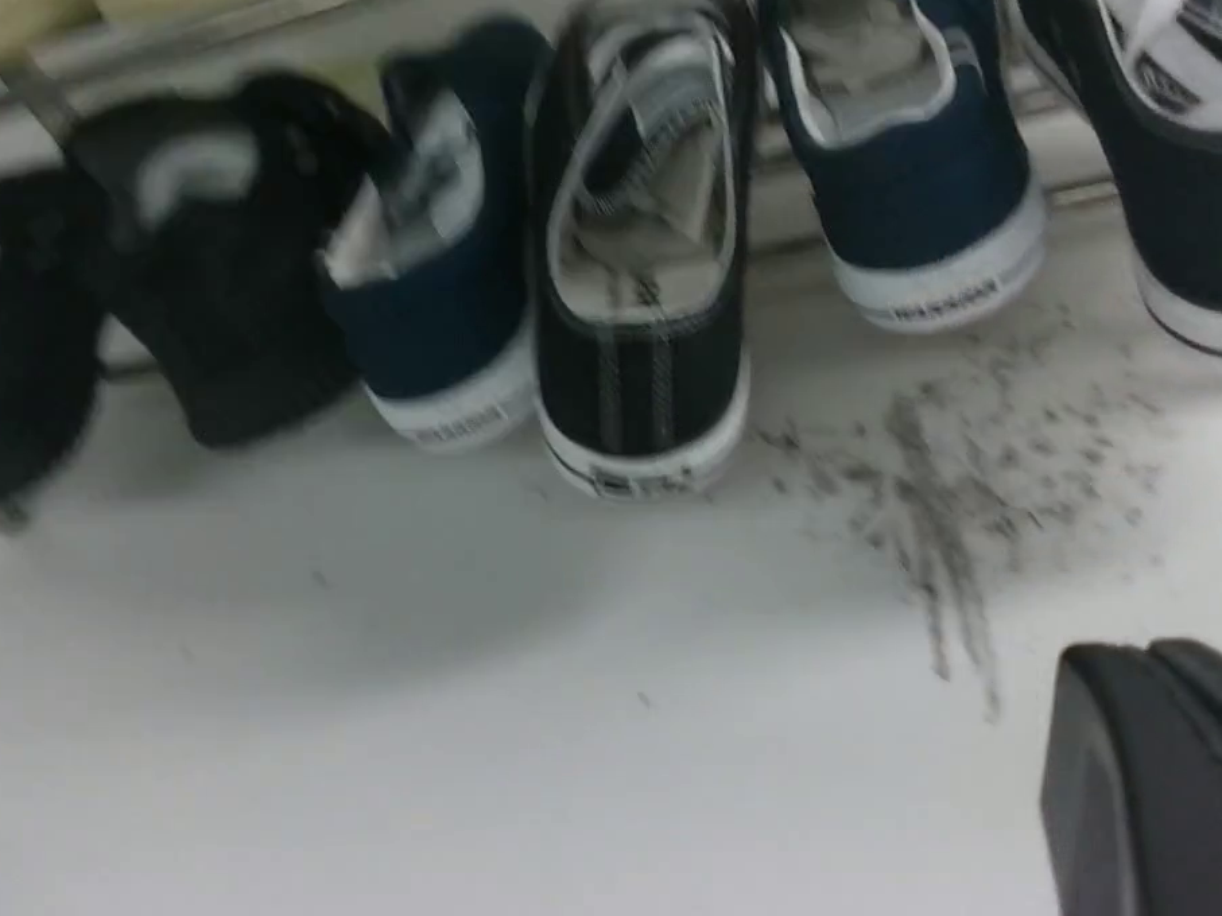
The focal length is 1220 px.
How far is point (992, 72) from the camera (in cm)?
35.1
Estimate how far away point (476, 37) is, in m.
0.443
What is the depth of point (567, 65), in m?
0.393
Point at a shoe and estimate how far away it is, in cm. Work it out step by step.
Pixel: (875, 11)
Opposite edges: (796, 153), (1009, 102)
Size in pixels = √((1009 - 796)² + (153 - 102)²) = 219 px
Actual size ≈ 6.2 cm
Depth = focal length × actual size / size in pixels = 1220 × 6.2 / 219 = 34.5 cm
